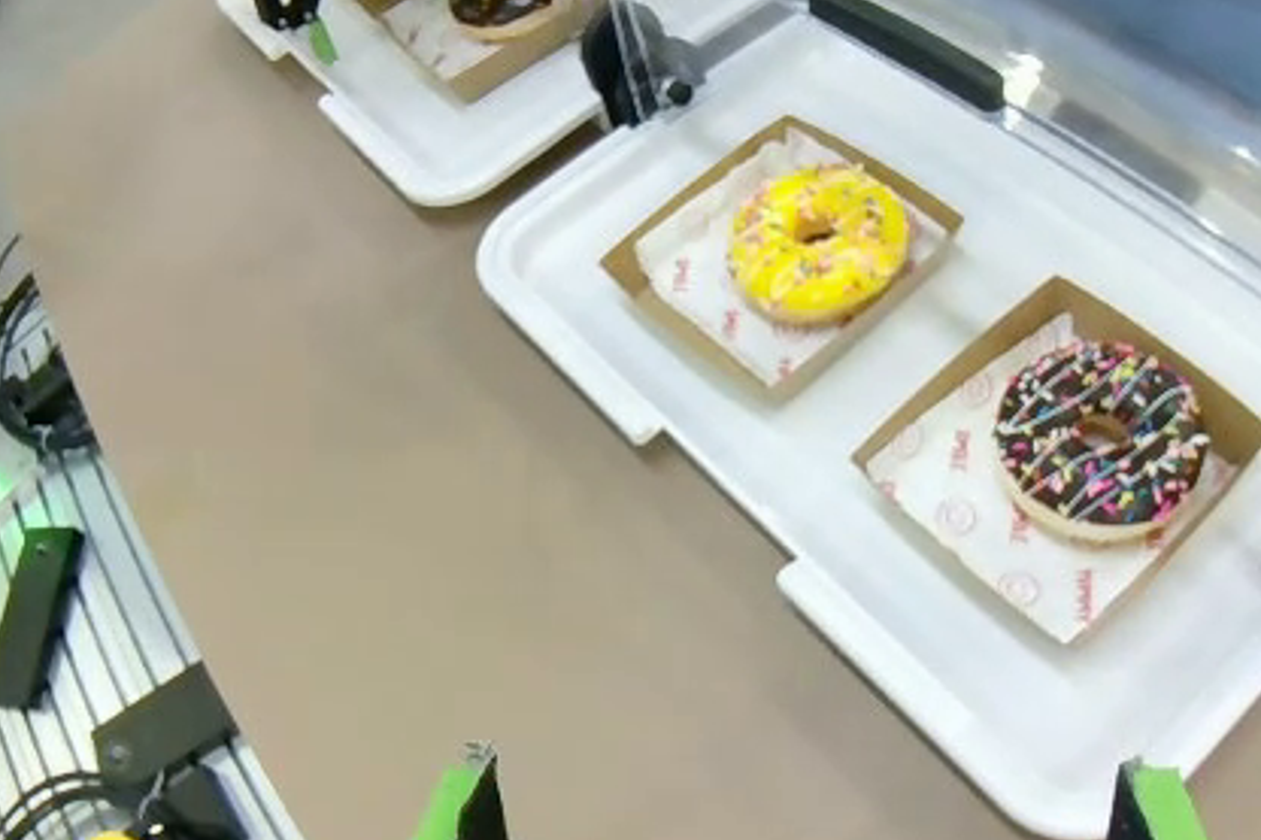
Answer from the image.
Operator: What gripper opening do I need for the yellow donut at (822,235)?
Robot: 0.09 meters
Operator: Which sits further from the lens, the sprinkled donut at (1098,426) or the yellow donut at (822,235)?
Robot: the yellow donut
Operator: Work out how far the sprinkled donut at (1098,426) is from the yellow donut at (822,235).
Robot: 0.18 meters
